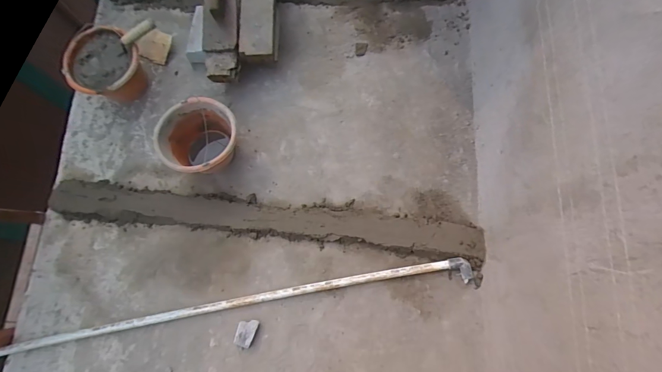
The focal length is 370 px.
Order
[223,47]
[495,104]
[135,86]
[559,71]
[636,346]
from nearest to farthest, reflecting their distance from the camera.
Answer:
[636,346], [559,71], [495,104], [223,47], [135,86]

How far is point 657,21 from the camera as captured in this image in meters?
0.569

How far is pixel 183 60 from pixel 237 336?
1057 millimetres

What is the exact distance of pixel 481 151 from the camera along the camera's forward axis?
1.268m

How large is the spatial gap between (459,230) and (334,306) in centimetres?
47.8

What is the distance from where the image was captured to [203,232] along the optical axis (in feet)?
4.284

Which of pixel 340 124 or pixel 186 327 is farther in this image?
pixel 340 124

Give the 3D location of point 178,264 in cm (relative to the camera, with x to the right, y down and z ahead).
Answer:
(-52.8, 27.3, 129.4)

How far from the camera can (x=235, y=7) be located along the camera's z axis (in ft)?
4.243

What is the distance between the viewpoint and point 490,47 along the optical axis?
124.2 centimetres

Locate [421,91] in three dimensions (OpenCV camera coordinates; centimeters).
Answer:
(34.0, -35.5, 140.9)

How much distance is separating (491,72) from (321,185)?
67.6 cm

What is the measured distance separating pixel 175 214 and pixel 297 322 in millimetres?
556

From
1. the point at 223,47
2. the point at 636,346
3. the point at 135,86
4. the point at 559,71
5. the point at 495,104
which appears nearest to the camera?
the point at 636,346

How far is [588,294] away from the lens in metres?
0.707

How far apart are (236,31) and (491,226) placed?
1.072 metres

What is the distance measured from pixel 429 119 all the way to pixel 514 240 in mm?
556

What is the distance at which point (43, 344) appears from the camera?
3.859 ft

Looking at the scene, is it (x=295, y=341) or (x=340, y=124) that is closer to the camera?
(x=295, y=341)

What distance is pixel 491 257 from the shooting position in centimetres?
114.2

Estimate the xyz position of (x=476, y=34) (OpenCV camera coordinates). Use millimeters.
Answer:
(536, -556, 1373)

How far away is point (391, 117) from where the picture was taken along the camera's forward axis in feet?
4.551

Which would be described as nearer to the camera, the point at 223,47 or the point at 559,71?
the point at 559,71
